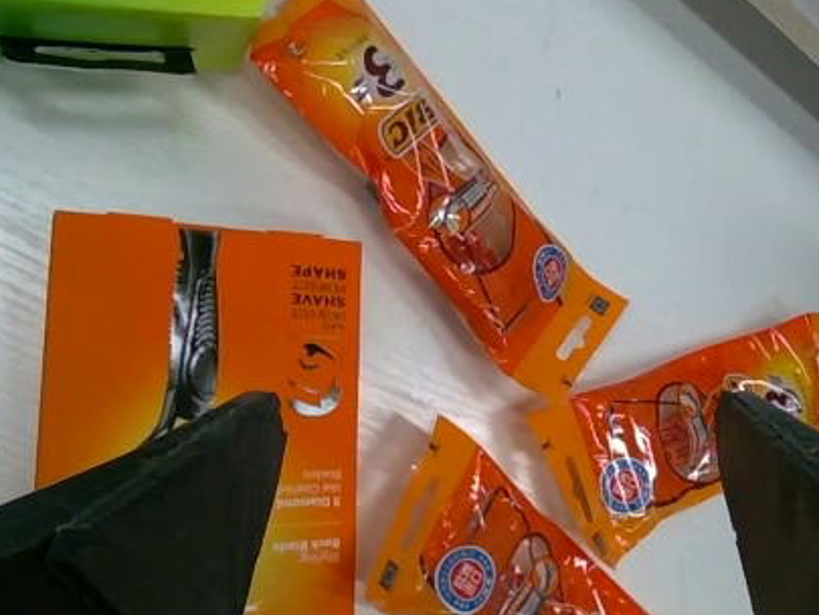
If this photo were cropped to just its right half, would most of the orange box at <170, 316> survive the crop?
no

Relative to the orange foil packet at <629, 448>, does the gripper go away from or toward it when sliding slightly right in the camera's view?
toward

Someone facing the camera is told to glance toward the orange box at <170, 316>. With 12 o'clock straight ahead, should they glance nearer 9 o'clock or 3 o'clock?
3 o'clock

